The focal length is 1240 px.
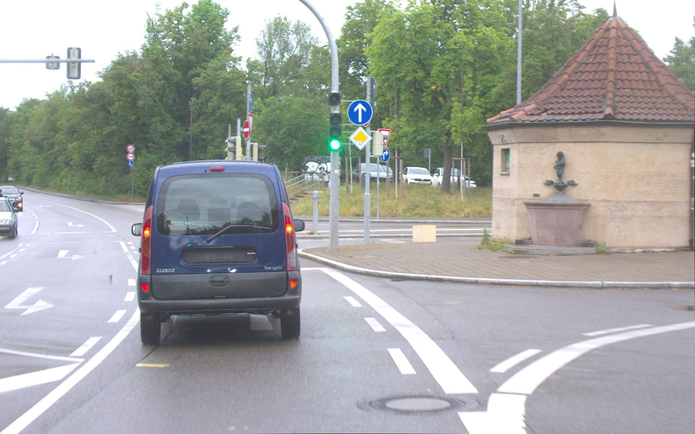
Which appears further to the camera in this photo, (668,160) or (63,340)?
(668,160)

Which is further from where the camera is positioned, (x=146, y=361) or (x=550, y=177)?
(x=550, y=177)

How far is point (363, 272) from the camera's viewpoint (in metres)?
22.3

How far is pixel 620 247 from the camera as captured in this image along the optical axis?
24.2 meters

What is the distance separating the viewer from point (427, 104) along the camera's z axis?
197ft

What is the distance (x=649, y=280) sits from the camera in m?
19.5

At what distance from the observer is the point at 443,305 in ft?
53.7

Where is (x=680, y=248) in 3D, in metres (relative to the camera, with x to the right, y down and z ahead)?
(6.58, 0.70, 24.34)

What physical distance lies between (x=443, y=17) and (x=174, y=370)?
155 ft

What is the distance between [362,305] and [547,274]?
5.20 m

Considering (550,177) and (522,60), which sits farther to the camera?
(522,60)

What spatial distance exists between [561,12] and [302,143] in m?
15.7

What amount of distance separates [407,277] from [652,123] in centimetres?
638

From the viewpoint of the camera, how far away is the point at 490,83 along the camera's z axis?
56662 millimetres

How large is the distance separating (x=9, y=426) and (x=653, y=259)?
16.7 metres

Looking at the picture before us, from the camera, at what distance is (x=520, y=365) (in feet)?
35.3

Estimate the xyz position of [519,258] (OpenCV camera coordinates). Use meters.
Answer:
(3.27, 0.85, 23.28)

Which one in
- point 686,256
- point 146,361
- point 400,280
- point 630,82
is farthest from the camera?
point 630,82

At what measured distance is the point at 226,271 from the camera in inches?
451

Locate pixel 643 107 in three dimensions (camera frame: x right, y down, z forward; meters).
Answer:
(5.88, -2.06, 24.46)

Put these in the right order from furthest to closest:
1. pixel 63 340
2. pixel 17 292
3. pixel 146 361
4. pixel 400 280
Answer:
pixel 400 280 > pixel 17 292 > pixel 63 340 > pixel 146 361

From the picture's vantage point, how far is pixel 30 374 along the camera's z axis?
1066 cm

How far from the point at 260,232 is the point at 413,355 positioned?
1815 millimetres
